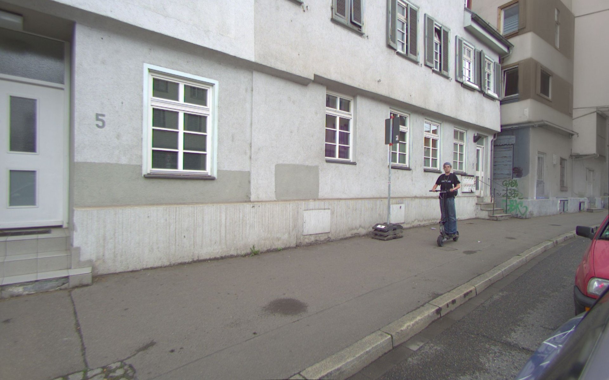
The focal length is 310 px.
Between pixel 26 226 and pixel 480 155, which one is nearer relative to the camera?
pixel 26 226

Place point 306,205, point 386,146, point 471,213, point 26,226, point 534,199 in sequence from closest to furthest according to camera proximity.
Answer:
1. point 26,226
2. point 306,205
3. point 386,146
4. point 471,213
5. point 534,199

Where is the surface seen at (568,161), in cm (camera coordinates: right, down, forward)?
(1284, -117, 1510)

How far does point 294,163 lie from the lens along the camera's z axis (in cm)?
668

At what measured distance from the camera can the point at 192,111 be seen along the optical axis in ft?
17.8

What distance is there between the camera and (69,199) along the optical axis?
4604mm

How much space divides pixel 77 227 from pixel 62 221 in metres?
0.98

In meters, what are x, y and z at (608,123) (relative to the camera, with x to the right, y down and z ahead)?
(16.84, -3.31, 17.20)

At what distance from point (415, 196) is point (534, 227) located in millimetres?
4209

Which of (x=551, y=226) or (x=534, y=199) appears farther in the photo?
(x=534, y=199)

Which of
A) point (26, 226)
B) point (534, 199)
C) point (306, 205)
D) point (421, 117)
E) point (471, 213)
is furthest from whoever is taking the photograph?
point (534, 199)

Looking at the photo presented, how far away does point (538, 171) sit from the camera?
45.1 ft

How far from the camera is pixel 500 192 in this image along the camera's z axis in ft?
46.7

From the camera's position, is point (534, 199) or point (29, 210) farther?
point (534, 199)

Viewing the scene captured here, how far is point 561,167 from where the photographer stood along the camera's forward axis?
14845mm

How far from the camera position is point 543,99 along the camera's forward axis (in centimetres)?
1362

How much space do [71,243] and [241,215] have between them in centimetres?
252

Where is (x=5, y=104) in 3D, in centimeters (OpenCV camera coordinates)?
(-426, -114, 454)

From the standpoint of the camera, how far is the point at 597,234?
3.56 m

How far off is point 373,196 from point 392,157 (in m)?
1.59

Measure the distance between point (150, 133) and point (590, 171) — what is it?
70.4 feet

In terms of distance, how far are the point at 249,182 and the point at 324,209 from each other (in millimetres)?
1985

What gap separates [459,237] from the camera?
7668 millimetres
